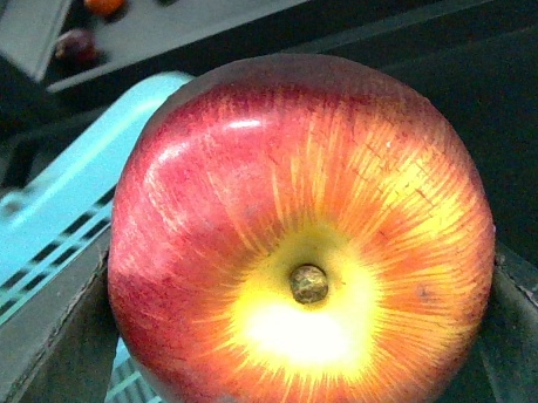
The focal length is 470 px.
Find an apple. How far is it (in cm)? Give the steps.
Location: (304, 225)
Opposite edges: (111, 233), (495, 233)
Apparent size = 495 - 111 = 384 px
Real size: about 6.2 cm
Distance from the camera = focal length * real size / apparent size = 470 * 6.2 / 384 = 7.6 cm
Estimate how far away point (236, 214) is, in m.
0.067
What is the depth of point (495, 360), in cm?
8.1
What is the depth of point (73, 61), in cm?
100.9
